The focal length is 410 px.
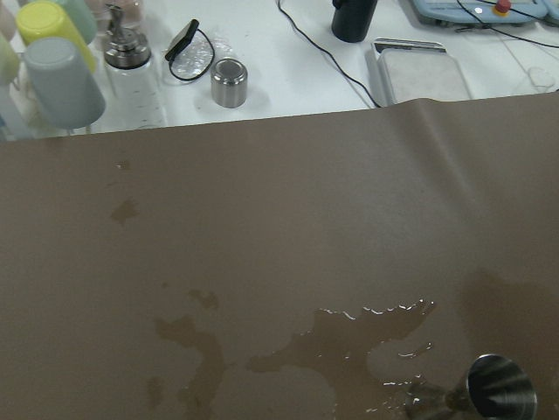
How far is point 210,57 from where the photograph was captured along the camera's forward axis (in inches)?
27.43

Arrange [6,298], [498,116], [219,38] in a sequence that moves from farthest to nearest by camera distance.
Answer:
[219,38]
[498,116]
[6,298]

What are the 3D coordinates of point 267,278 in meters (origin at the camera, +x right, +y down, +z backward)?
(-0.012, 0.066, -0.403)

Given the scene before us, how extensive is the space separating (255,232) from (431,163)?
0.788 feet

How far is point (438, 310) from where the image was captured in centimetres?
40.9

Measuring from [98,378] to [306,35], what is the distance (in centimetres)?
66.3

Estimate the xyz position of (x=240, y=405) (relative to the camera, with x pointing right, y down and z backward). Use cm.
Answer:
(-3.3, 16.3, -34.4)

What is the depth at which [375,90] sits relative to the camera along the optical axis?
0.702 metres

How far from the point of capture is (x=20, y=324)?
354mm

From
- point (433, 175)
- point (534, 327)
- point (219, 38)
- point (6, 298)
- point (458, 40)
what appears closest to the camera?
point (6, 298)

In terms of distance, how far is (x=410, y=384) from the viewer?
370 mm

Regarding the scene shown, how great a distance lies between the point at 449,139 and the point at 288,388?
36.7 cm

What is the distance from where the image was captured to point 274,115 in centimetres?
65.1

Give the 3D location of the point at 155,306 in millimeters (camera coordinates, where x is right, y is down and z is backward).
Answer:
(-115, 87, -376)

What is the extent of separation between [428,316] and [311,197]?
0.173m

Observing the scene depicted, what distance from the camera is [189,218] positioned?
1.396ft

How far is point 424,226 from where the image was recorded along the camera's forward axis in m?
0.457

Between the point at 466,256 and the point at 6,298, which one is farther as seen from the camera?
the point at 466,256

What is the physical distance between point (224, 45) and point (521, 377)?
0.653m

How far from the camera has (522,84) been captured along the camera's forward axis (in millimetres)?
698

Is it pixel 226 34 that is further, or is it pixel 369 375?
pixel 226 34

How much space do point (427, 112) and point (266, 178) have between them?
0.241m
